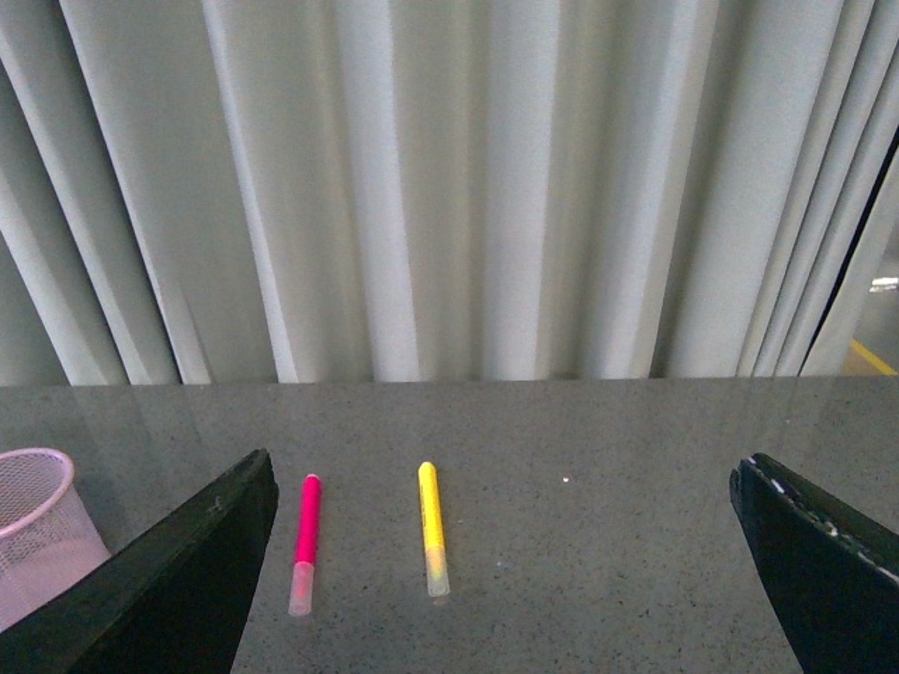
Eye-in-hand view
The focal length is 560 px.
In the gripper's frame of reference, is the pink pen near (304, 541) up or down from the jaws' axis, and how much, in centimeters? The up/down move of the end effector in its own frame that lines it up with the pink pen near (304, 541) is 28.5 centimeters down.
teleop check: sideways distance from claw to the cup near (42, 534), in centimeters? Looks like 26.3 centimeters to the left.
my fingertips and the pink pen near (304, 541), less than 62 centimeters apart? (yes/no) yes
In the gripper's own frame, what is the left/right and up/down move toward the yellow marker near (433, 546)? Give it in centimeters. Move 2.2 centimeters to the left and 28.7 centimeters down.
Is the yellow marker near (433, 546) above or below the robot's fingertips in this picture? In the picture, the yellow marker near (433, 546) is below the robot's fingertips.
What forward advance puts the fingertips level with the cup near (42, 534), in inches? Approximately 6.4 inches.
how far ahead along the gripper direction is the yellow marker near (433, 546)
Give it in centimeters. About 22.3 centimeters.
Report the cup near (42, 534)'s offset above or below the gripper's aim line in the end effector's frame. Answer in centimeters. The TCP, moving up or down in the end effector's frame to center on the cup near (42, 534), needs to go 20.7 centimeters down.
